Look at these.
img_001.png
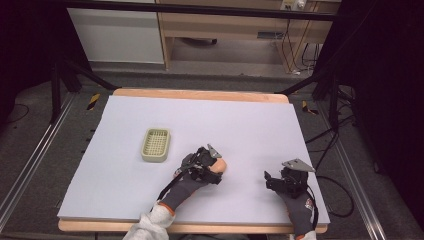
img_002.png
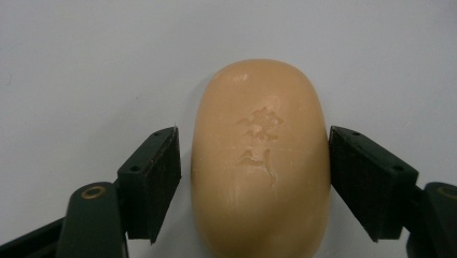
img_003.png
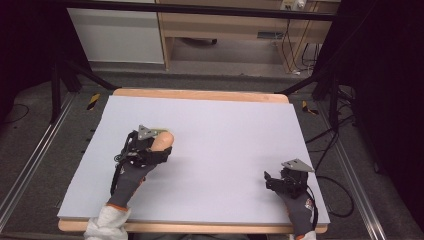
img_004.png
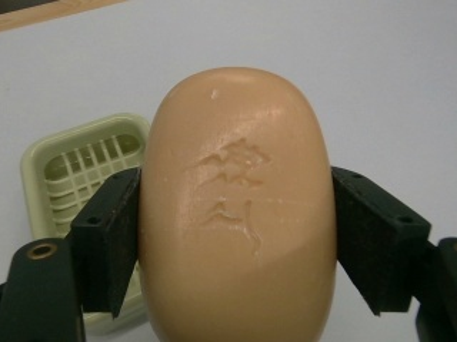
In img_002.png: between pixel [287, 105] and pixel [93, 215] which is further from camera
That would be pixel [287, 105].
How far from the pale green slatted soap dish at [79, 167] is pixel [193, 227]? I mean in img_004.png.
roughly 6.1 inches
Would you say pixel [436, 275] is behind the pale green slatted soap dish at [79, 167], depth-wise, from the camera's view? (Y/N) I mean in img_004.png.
N.
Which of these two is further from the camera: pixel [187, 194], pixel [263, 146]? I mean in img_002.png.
Pixel [187, 194] is more distant.
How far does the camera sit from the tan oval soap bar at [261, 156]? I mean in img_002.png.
It's roughly 3.1 inches from the lens.
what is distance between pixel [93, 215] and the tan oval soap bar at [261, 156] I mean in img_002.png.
About 2.0 inches, straight-line.
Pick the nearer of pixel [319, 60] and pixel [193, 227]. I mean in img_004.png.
That's pixel [193, 227].
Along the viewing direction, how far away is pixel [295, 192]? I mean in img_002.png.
Approximately 3.0 inches.
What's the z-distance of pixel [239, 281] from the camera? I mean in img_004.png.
Approximately 2.8 inches.
